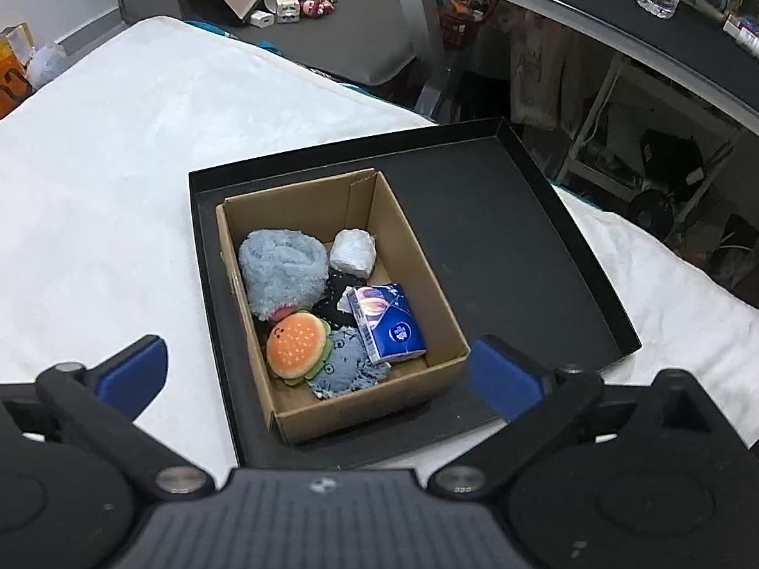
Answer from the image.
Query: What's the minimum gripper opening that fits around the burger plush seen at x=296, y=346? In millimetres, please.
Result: ~53 millimetres
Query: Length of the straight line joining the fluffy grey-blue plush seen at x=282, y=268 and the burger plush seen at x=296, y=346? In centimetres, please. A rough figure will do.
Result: ~7 centimetres
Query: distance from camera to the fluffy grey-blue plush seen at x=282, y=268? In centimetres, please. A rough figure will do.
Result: ~41 centimetres
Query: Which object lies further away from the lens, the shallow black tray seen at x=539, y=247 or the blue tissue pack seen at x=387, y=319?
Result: the shallow black tray
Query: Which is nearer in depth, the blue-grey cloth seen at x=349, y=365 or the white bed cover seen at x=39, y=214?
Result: the blue-grey cloth
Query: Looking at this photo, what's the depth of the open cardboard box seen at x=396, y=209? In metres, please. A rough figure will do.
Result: ~0.42 metres
